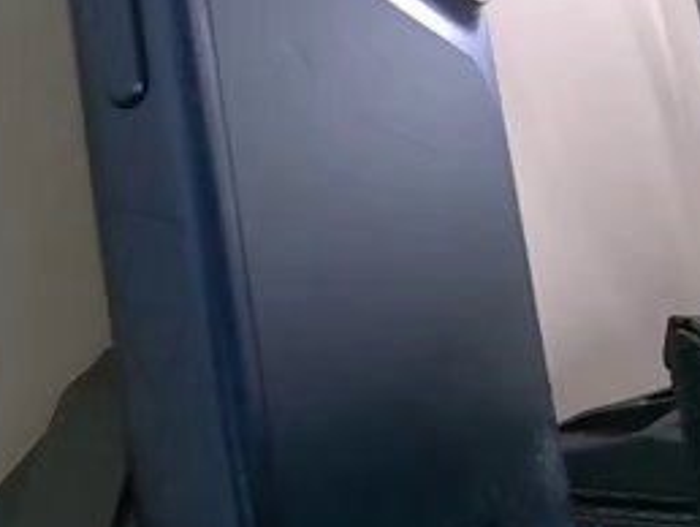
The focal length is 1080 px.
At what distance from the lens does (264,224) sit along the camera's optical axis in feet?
0.24

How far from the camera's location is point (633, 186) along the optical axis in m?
0.21

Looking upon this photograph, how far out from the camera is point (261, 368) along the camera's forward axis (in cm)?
6.9

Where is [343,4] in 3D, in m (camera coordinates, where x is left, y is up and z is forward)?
(0.001, 0.024, 0.098)

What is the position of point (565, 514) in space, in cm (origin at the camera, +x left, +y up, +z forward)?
(-2.4, -2.8, 11.9)

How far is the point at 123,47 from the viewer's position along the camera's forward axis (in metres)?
0.07

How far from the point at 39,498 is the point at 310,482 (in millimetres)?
20

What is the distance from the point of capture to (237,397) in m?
0.07

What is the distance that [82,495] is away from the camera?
75 mm

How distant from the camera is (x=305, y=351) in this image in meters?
0.07

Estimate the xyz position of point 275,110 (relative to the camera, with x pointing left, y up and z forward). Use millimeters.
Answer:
(5, 11, 78)

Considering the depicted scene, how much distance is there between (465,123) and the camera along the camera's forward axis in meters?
0.13

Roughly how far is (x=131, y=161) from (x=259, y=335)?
14mm

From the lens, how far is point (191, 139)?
6.9cm
